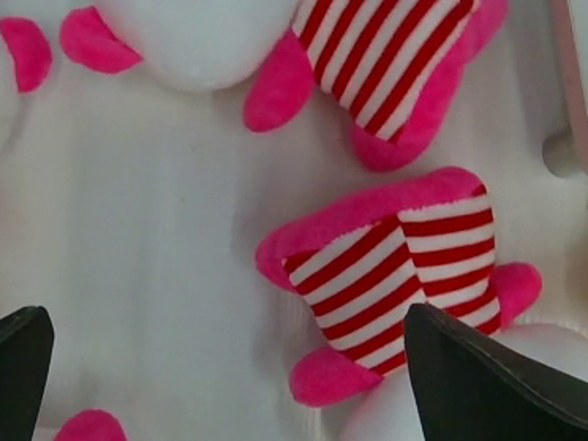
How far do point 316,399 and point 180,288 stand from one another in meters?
0.095

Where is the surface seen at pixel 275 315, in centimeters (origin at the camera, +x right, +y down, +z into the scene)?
(-1.0, 5.1, 33.0)

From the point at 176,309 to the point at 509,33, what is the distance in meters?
0.233

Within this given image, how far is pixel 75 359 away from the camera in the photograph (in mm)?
323

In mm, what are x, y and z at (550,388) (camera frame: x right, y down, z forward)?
(38, 25, 95)

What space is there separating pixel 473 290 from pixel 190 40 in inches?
6.43

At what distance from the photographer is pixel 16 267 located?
32.5 centimetres

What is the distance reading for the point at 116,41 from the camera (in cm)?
28.5

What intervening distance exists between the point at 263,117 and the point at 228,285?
92mm

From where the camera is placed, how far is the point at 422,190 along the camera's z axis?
0.269 meters

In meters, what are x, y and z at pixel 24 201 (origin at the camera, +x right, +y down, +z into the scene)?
(-0.149, -0.011, 0.328)

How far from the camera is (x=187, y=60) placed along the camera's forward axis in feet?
0.922

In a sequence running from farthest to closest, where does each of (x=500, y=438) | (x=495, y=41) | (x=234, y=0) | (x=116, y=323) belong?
1. (x=495, y=41)
2. (x=116, y=323)
3. (x=234, y=0)
4. (x=500, y=438)

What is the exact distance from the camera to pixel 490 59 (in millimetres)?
348

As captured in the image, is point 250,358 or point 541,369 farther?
point 250,358

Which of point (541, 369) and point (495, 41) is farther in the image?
point (495, 41)

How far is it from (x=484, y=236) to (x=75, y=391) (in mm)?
222

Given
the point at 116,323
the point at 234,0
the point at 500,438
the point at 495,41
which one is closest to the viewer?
the point at 500,438

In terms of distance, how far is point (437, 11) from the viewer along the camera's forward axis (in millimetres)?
261

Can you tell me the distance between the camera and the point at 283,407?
32.7 centimetres

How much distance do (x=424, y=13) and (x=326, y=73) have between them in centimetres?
4.9

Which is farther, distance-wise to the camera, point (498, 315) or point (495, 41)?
point (495, 41)

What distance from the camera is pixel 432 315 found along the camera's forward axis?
0.136m
